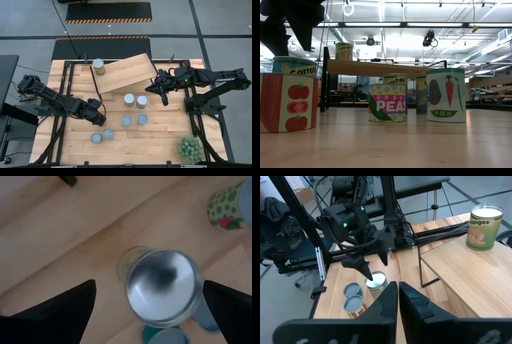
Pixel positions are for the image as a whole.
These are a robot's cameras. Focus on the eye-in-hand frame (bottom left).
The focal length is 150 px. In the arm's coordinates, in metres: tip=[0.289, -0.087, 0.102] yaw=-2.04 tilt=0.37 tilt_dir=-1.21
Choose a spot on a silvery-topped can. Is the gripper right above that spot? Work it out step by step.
Silvery-topped can: at (162, 288)
Where the gripper would land: (145, 283)
Error right in the picture ≈ 0.014 m
Error up in the picture ≈ -0.005 m
Picture right, in the arm's axes = (cos(yaw), sin(yaw)) = (cos(-2.04), sin(-2.04)) = (-0.452, -0.892)
Picture up, in the arm's axes = (-sin(yaw), cos(yaw)) = (0.892, -0.452)
Move = error right * picture right + error up * picture up = 0.014 * (-0.452, -0.892) + (-0.005) * (0.892, -0.452) = (-0.011, -0.010) m
Goal = tip + move = (0.289, -0.087) + (-0.011, -0.010) = (0.278, -0.097) m
Length of the move = sqrt((-0.011)^2 + (-0.010)^2) = 0.015 m
Lined up (within 0.02 m)? 0.015 < 0.02, so yes
